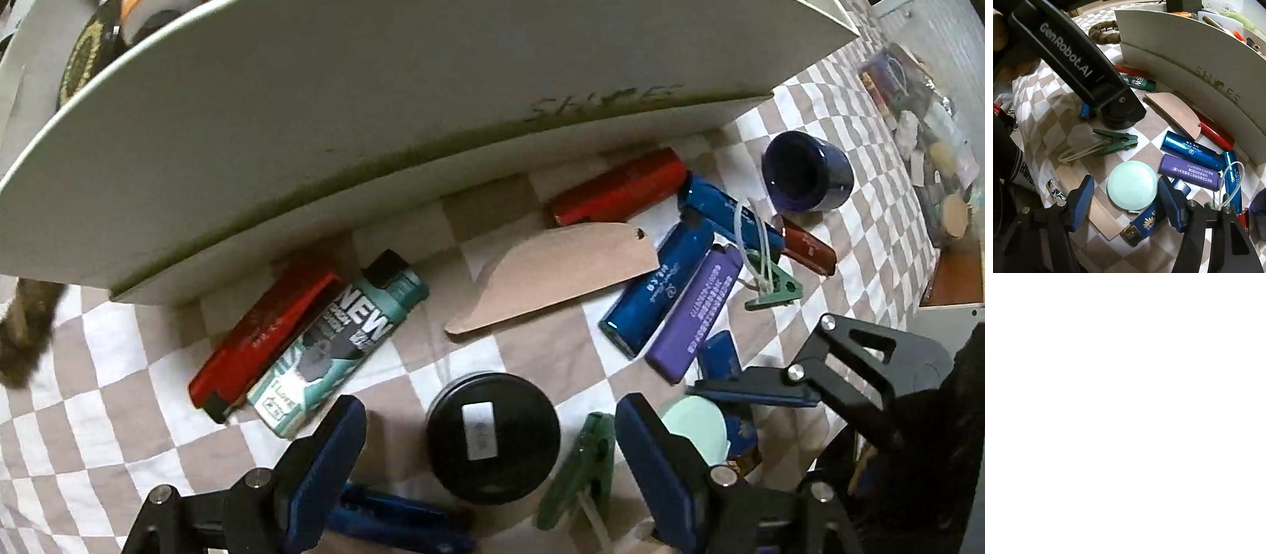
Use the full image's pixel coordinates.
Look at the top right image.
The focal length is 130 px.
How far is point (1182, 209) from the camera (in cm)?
6.8
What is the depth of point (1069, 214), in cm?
6.4
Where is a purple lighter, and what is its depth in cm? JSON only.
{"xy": [1190, 171], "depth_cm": 12.0}
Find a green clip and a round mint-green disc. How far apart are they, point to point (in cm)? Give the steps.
Green clip: at (1114, 142), depth ≈ 13.8 cm
Round mint-green disc: at (1132, 184), depth ≈ 11.4 cm
Offset in the image plane ≈ 4.2 cm
Depth offset = 13.8 - 11.4 = 2.4 cm
Straight-line distance = √(offset in the image plane² + depth offset²) = √(4.2² + 2.4²) = 4.8 cm
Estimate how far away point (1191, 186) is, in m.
0.12
